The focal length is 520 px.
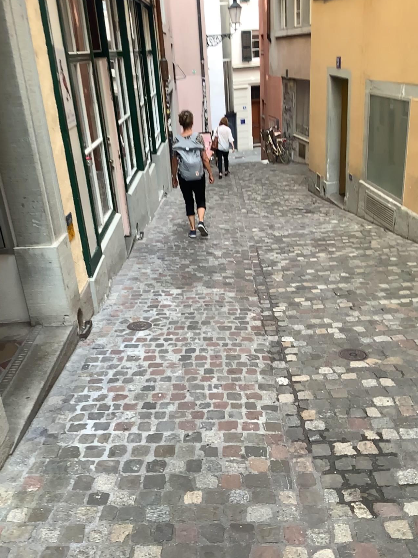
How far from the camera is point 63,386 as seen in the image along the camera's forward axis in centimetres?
312

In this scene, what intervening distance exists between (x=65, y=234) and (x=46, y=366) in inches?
35.5

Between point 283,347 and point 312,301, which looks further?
point 312,301

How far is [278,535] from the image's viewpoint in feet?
6.42

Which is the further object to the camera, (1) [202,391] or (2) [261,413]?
(1) [202,391]

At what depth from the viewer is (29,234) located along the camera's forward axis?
3.34m

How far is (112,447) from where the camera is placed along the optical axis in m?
2.51

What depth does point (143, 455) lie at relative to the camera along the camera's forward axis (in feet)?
8.06

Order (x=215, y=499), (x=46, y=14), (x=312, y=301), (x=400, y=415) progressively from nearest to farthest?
(x=215, y=499) < (x=400, y=415) < (x=46, y=14) < (x=312, y=301)

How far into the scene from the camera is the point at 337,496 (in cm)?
215

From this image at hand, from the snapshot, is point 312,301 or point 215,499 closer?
point 215,499

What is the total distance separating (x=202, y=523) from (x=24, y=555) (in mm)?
668

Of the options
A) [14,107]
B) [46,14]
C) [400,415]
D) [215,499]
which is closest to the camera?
[215,499]

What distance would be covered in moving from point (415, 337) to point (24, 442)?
2641 millimetres

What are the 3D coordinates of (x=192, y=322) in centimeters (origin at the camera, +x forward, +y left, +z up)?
(409, 13, -35)

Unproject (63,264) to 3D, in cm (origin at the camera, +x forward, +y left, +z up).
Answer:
(344, 97, 10)

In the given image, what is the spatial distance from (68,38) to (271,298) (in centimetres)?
258

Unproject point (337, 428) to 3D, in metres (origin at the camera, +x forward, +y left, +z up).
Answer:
(2.63, -0.65, -0.75)

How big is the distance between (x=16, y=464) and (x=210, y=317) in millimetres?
2089

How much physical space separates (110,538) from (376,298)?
322cm

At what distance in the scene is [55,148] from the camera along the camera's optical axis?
343cm

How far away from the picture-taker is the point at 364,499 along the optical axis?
213 centimetres

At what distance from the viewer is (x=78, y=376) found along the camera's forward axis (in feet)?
10.6
